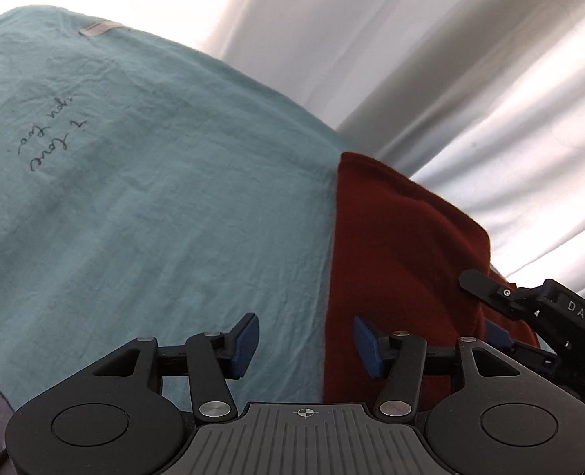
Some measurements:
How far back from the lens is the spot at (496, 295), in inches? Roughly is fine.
approximately 6 in
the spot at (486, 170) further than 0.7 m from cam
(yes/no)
no
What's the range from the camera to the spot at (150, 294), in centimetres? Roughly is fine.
approximately 15 cm
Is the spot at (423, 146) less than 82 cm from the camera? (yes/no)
yes
